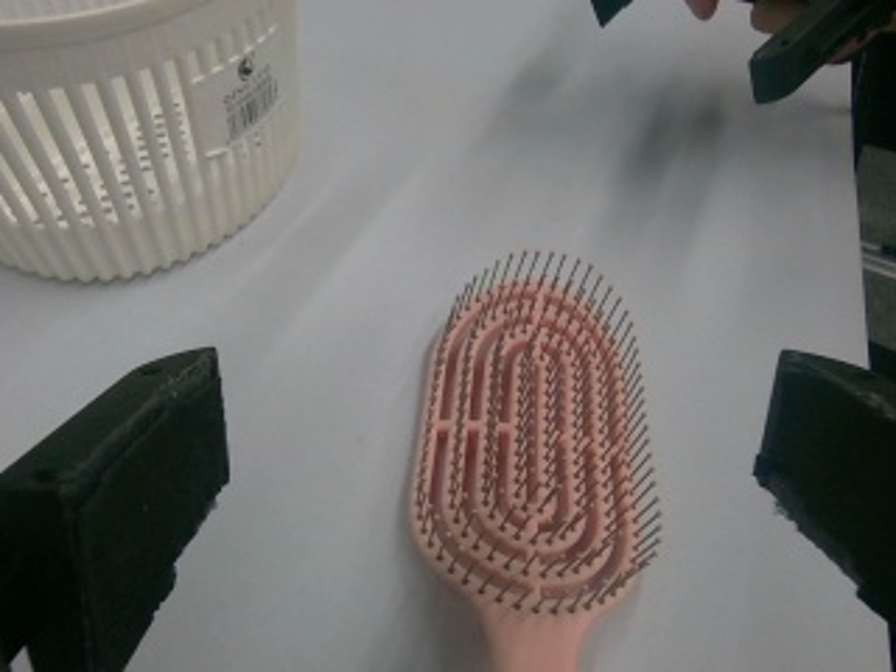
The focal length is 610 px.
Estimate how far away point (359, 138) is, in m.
0.31
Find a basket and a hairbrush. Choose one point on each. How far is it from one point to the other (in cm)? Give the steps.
Basket: at (88, 119), depth ≈ 17.8 cm
Hairbrush: at (536, 516), depth ≈ 17.8 cm
Gap in the image plane ≈ 17.6 cm
Depth gap = 17.8 - 17.8 = 0.0 cm
Total distance = √(gap in the image plane² + depth gap²) = √(17.6² + 0.0²) = 17.6 cm
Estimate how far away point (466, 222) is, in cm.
27.9
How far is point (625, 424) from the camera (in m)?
0.21
